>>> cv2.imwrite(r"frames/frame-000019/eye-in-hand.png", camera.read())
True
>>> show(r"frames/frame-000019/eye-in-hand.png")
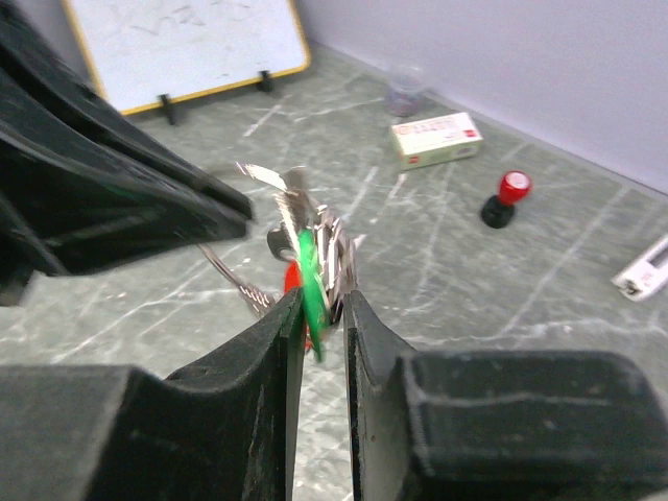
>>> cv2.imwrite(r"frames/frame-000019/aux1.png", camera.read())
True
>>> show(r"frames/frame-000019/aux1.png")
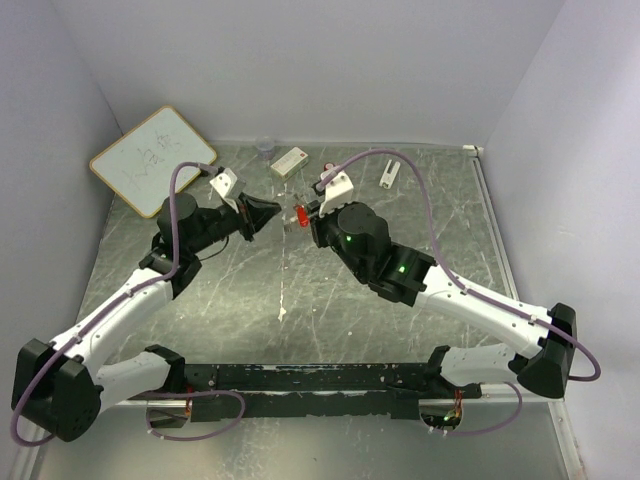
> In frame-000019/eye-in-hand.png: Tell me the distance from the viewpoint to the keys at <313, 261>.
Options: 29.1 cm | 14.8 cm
14.8 cm
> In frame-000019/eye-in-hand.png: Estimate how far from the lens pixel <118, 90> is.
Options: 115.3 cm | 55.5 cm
55.5 cm
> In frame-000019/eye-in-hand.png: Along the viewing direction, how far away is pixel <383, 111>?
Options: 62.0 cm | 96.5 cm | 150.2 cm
62.0 cm
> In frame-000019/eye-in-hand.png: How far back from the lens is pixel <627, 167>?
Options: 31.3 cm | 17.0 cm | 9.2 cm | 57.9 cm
57.9 cm
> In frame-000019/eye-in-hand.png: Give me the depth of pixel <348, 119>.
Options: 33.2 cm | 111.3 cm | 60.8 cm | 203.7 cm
60.8 cm
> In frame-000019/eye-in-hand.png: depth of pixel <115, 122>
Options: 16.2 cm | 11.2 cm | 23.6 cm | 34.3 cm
16.2 cm
